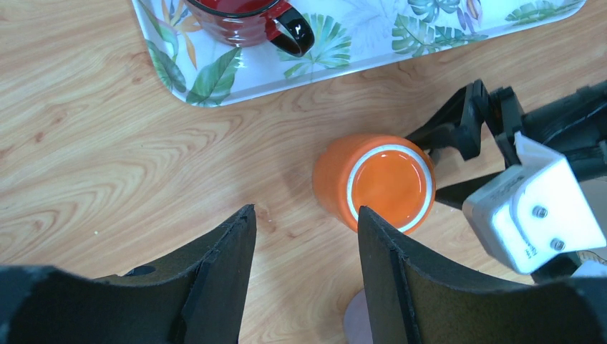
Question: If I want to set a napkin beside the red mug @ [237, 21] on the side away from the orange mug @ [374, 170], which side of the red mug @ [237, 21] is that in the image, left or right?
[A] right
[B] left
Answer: [B]

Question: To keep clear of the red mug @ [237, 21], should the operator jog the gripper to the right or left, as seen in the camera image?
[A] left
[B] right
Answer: [B]

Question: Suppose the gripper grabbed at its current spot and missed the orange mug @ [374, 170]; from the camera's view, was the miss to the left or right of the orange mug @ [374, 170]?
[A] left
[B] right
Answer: [A]

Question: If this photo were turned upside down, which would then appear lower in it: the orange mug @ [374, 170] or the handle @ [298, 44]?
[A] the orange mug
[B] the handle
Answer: [B]

